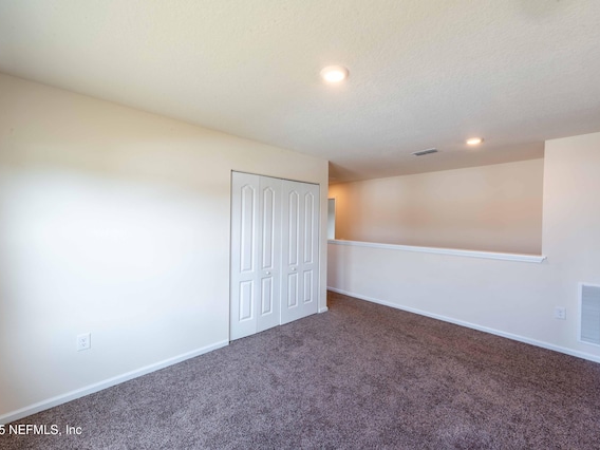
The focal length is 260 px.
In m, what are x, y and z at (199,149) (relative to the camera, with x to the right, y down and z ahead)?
(-1.04, -0.79, 2.74)

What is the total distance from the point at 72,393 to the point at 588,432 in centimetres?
376

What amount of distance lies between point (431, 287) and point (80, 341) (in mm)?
4125

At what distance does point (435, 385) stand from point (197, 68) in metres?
3.06

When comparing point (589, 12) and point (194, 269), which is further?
point (194, 269)

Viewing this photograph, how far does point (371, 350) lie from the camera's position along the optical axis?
9.38 feet

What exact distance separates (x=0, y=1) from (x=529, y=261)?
15.4ft

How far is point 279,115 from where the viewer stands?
240 centimetres

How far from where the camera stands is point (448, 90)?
1.89 m

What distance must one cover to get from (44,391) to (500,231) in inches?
226

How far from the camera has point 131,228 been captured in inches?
92.1

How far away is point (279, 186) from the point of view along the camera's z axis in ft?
11.4

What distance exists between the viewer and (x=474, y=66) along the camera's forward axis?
1.59m

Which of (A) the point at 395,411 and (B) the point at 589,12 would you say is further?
(A) the point at 395,411

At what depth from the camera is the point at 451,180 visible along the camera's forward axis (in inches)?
185

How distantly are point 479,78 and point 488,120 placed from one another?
0.92 meters

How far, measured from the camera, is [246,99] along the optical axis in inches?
82.7

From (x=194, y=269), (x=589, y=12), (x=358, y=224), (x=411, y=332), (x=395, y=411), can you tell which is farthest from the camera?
(x=358, y=224)

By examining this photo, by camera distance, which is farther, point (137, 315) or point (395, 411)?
point (137, 315)

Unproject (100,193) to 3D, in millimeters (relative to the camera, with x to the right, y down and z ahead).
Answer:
(-1627, -257, 2181)

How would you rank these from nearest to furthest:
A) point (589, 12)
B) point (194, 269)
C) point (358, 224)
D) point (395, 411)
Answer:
point (589, 12)
point (395, 411)
point (194, 269)
point (358, 224)

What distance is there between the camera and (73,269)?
2.08 metres

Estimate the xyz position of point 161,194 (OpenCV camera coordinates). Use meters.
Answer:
(-1.30, -0.29, 2.49)
